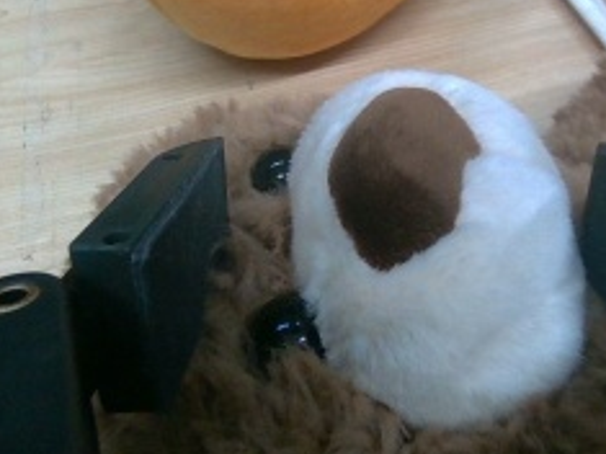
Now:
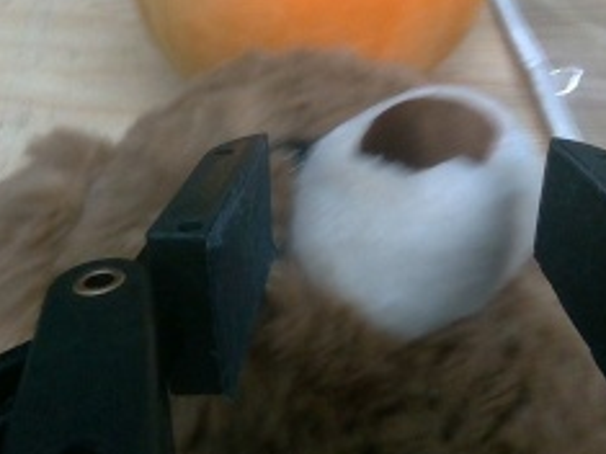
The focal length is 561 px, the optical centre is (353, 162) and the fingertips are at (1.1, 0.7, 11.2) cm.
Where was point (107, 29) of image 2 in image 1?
[104, 14]
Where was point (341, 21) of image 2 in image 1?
out of view
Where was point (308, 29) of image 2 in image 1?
out of view
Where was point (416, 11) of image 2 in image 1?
out of view
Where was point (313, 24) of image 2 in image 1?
out of view
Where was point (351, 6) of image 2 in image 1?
out of view
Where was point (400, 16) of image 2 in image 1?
out of view
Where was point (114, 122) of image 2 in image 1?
[132, 97]
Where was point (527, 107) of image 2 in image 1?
out of view
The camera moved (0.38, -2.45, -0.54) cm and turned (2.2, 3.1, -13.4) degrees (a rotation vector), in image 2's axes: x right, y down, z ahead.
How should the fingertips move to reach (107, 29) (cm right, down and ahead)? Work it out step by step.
Same point in image 1: (104, 14)
Lens distortion: small
With the camera's turn undone = (104, 14) rotated by (-2.2, -3.1, 13.4) degrees = (110, -24)
Shift in y = -24 - 29 = -53 px
Pixels from centre = -24 - 162 = -186 px
Depth = (focal length × move down - pixels from centre × move ahead) / shift = (561 × (-2.45) - (-186) × (-0.54)) / (-53) = (-1374.45 - 100.44) / (-53) = -1474.89 / (-53) = 27.8 cm
Right of the camera = (x - centre x) × depth / focal length = (107 - 353) × 27.8 / 561 = -12.2 cm
Down from the camera = (y - centre y) × depth / focal length = (29 - 162) × 27.8 / 561 = -6.6 cm
Offset = (right, down, depth) - fingertips = (-12.2, -6.6, 27.8) - (1.1, 0.7, 11.2) = (-13.3, -7.3, 16.6) cm
Between the fingers? no
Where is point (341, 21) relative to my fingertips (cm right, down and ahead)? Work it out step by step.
Same point in image 1: out of view, so can't triangulate
Depth by eye ≈ 18.6 cm
Right of the camera = (x - centre x) × depth / focal length = (341 - 353) × 18.6 / 561 = -0.4 cm
Down from the camera = (y - centre y) × depth / focal length = (21 - 162) × 18.6 / 561 = -4.7 cm
Offset = (right, down, depth) - fingertips = (-0.4, -4.7, 18.6) - (1.1, 0.7, 11.2) = (-1.5, -5.4, 7.4) cm
Between the fingers? no
